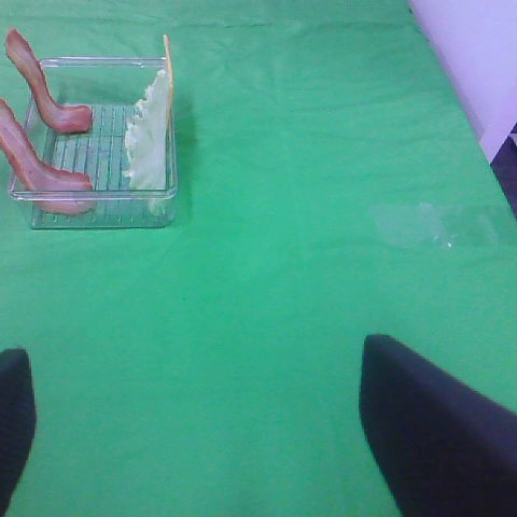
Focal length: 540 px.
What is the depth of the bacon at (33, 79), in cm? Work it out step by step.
True size: about 10.3 cm
Endpoints: (6, 50), (83, 132)
Size in pixels = sqrt((83 - 6)^2 + (132 - 50)^2) = 112 px
Distance = focal length * true size / size in pixels = 540 * 10.3 / 112 = 49.7 cm
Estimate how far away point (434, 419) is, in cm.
9.0
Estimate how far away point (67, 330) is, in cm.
39.7
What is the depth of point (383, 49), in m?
0.66
